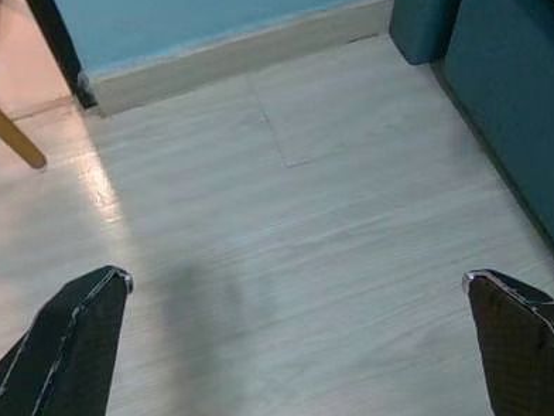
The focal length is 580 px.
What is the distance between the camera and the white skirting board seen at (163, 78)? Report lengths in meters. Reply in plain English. From the lens, the white skirting board seen at (163, 78) is about 0.780 meters away.
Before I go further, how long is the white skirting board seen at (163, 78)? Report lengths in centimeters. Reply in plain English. Physically, the white skirting board seen at (163, 78) is about 42.0 centimeters in length.
